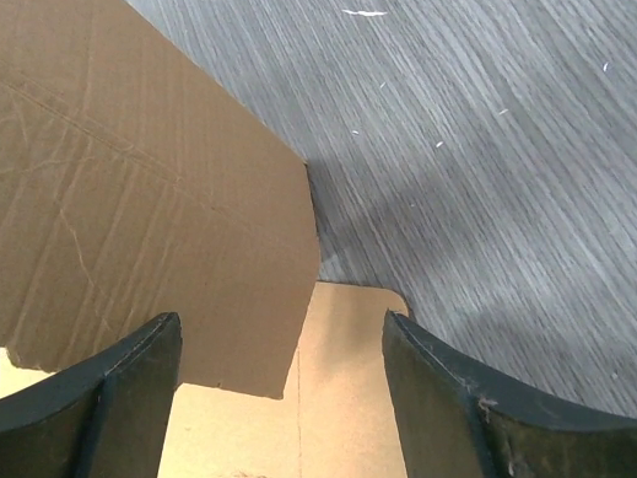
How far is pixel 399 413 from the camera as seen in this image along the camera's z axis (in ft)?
0.42

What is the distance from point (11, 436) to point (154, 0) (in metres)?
0.35

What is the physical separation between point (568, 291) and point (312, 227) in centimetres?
10.7

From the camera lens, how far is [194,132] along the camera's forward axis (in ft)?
0.55

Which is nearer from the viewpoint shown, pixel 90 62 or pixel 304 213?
pixel 90 62

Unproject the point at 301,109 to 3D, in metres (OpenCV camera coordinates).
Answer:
(-0.009, -0.067, 0.255)

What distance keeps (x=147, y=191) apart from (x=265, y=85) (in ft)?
0.50

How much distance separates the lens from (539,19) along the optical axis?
0.652 ft

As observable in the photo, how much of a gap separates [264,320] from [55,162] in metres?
0.10

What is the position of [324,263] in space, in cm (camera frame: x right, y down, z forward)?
(0.3, 1.2, 23.2)

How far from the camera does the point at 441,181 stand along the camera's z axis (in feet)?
0.69

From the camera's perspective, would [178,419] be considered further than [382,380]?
Yes

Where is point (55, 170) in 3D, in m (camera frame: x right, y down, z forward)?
(-0.066, -0.017, 0.117)

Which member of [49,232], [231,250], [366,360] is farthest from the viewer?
[366,360]

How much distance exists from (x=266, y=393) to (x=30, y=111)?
0.433 ft

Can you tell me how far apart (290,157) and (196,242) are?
91mm

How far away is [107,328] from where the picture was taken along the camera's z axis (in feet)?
0.42

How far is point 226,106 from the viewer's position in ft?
0.64

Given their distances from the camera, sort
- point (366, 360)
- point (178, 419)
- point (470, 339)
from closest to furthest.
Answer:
point (470, 339), point (366, 360), point (178, 419)

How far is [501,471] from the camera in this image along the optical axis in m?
0.07

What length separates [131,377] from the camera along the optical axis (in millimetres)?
100

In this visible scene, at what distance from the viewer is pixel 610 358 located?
0.547ft
